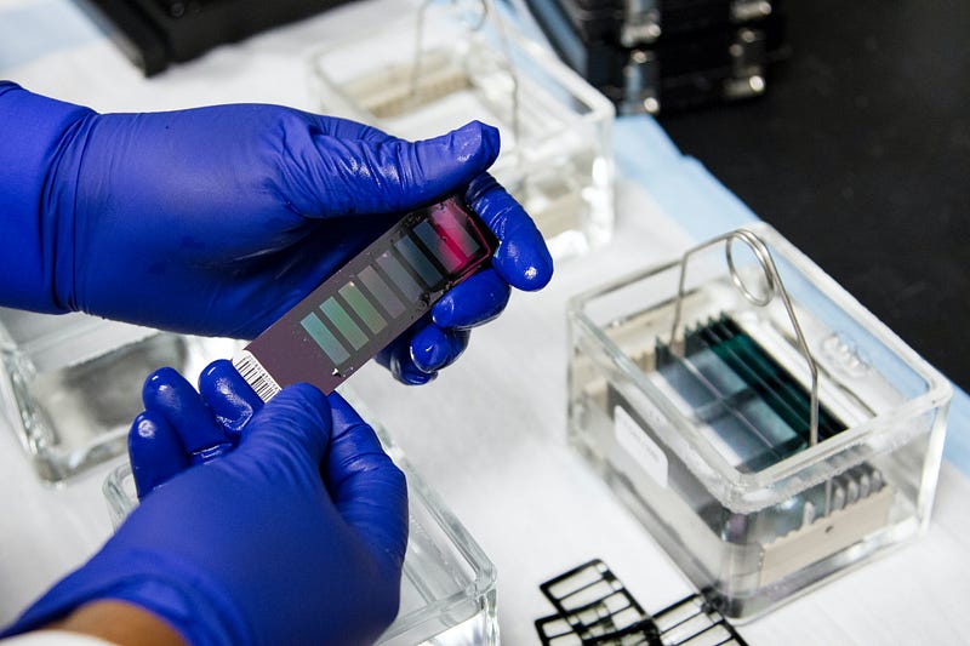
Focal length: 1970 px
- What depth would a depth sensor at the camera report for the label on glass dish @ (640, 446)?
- 26.8 inches.
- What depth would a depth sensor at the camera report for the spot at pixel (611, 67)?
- 34.2 inches.
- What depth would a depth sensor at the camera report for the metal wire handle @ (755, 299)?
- 26.3 inches.
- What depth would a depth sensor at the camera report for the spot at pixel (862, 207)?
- 33.0 inches.
